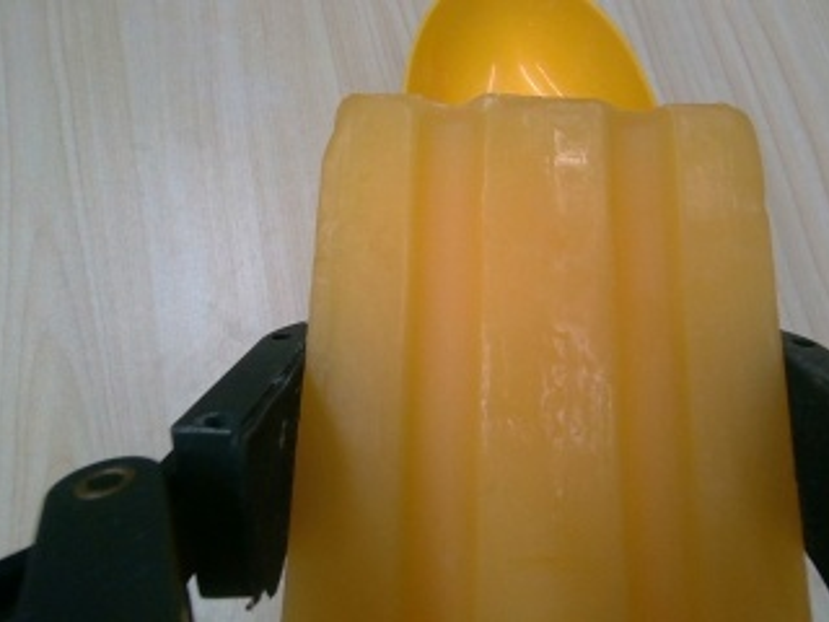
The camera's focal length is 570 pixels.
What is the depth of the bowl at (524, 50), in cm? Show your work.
Actual size ≈ 7.2 cm
Opposite edges: (414, 47), (636, 56)
Size in pixels = √((636 - 414)² + (56 - 47)²) = 222 px
Depth = focal length × actual size / size in pixels = 570 × 7.2 / 222 = 18.5 cm
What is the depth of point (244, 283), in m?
0.210
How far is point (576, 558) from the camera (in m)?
0.071
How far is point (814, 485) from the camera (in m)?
0.073
